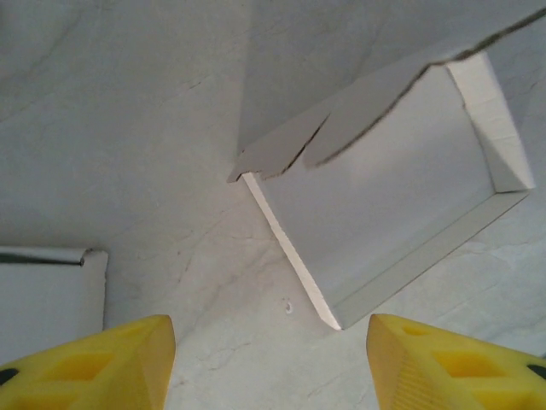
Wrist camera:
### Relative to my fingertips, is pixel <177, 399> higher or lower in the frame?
lower

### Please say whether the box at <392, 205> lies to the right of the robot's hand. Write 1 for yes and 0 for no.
1

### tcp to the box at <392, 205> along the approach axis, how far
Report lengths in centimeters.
17.0

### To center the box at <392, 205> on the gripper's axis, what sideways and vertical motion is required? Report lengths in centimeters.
right by 9.8, down by 4.3

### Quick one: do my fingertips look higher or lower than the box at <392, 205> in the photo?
lower

